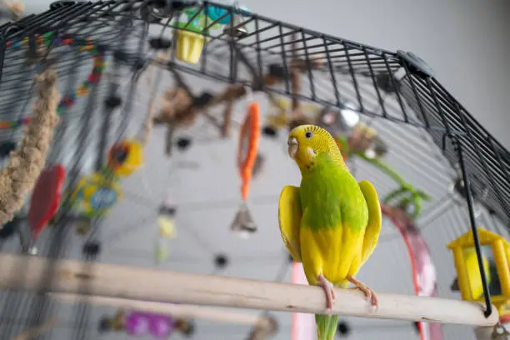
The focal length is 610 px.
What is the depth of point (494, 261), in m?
0.549
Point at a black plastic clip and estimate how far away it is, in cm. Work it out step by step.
Position in the image: (416, 64)
Edges: (397, 51), (433, 76)
Size in the image = √((433 - 397)² + (76 - 51)²) = 44 px
True size ≈ 3.9 cm
Distance from the camera = focal length × true size / size in the image = 610 × 3.9 / 44 = 54.1 cm
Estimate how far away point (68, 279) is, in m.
0.379
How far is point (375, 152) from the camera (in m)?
0.852
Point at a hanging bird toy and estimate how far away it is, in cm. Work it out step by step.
Position in the image: (247, 167)
Edges: (242, 235), (252, 102)
Size in the image = √((252 - 242)² + (235 - 102)²) = 133 px
True size ≈ 16.3 cm
Distance from the camera = focal length × true size / size in the image = 610 × 16.3 / 133 = 74.8 cm
